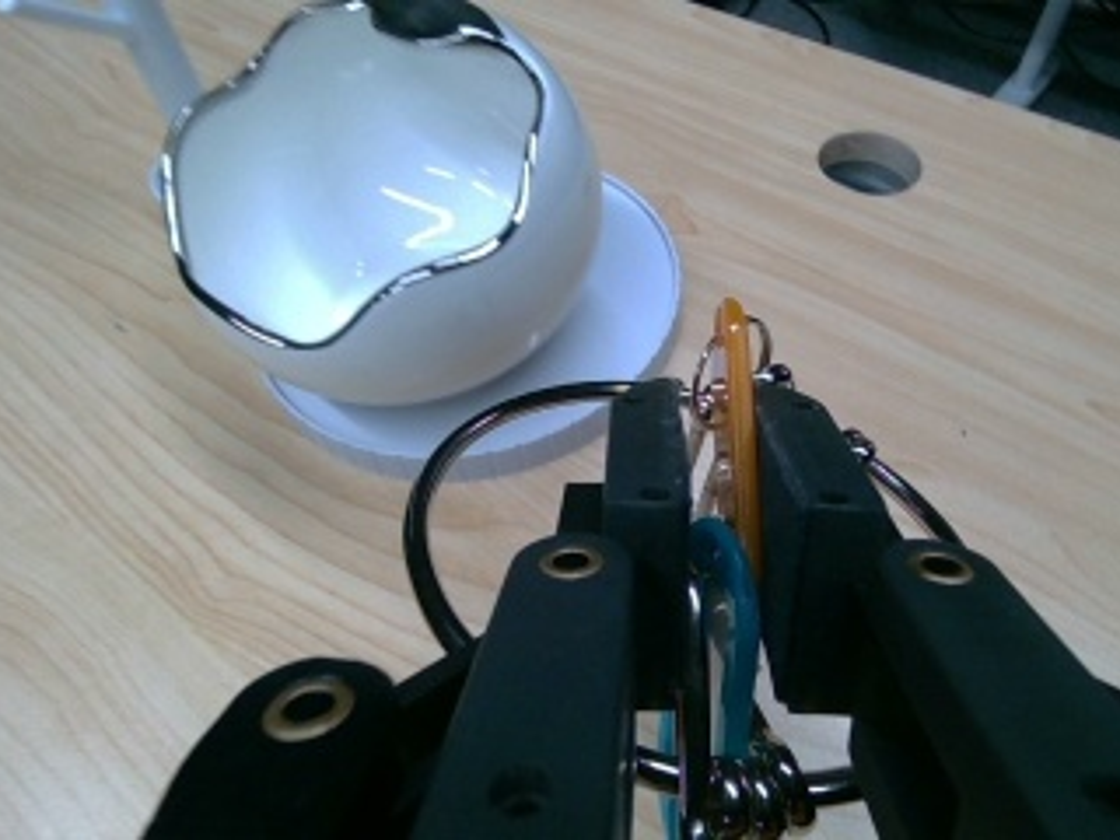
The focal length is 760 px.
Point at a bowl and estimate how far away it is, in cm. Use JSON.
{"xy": [379, 169], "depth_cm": 27.5}
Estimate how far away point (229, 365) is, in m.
0.297
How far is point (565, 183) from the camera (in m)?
0.217
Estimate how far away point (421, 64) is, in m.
0.263
